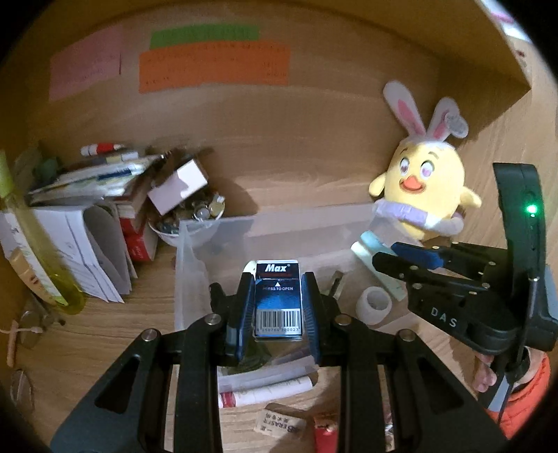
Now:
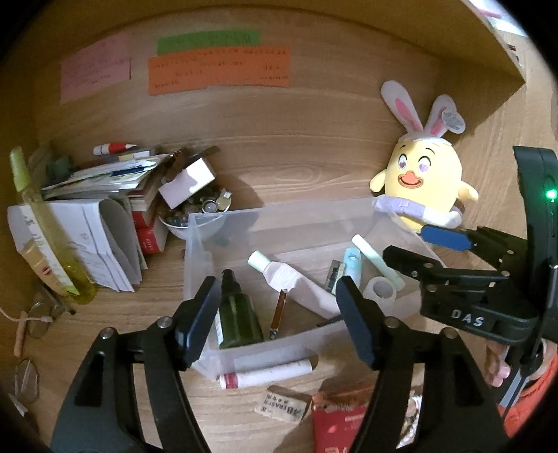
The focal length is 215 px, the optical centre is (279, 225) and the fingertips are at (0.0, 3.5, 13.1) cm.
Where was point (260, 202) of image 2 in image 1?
[256, 207]
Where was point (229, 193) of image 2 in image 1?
[222, 198]
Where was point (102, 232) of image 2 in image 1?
[87, 241]
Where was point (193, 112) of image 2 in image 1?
[185, 111]
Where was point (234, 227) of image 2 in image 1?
[228, 234]
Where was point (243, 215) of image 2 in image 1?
[237, 222]
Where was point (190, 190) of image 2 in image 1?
[181, 195]
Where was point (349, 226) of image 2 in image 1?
[347, 232]
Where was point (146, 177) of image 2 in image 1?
[134, 181]
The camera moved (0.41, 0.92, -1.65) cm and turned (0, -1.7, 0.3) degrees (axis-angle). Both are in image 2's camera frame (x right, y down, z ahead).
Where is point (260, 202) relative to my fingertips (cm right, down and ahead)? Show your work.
Match in image 1: (256, 207)
Lens distortion: small
Without the rotation = (256, 207) rotated by (0, 1.7, -0.3) degrees = (262, 207)
Parallax in y = 207 − 202 = 5 px, too small to triangulate
Estimated depth ≈ 37.8 cm
Right of the camera = (x − centre x) × depth ÷ focal length = (260 − 279) × 37.8 ÷ 215 = -3.3 cm
Down from the camera = (y − centre y) × depth ÷ focal length = (202 − 225) × 37.8 ÷ 215 = -4.0 cm
From the fingertips = (right, down, depth) − fingertips = (-3.3, -4.0, 37.8) − (0.0, 3.5, 13.1) = (-3.3, -7.5, 24.7) cm
Would the fingertips close on that exact spot? no
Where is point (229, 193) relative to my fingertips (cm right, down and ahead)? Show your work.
Match in image 1: (222, 198)
Lens distortion: small
Without the rotation = (222, 198) rotated by (0, 1.7, -0.3) degrees = (229, 198)
Parallax in y = 198 − 193 = 5 px, too small to triangulate
Estimated depth ≈ 29.9 cm
Right of the camera ≈ -7.2 cm
Down from the camera ≈ -4.6 cm
From the fingertips = (right, down, depth) − fingertips = (-7.2, -4.6, 29.9) − (0.0, 3.5, 13.1) = (-7.2, -8.1, 16.8) cm
Would the fingertips close on that exact spot? no
